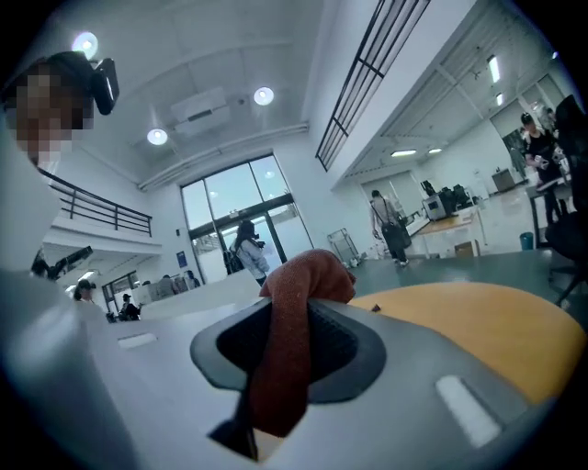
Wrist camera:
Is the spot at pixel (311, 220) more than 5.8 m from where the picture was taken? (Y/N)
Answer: N
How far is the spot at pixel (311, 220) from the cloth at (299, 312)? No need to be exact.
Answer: From the spot at pixel (311, 220) to the cloth at (299, 312) it is 3.8 m.
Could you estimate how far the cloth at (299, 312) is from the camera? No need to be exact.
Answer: Along the camera's viewing axis, the cloth at (299, 312) is 0.1 m out.
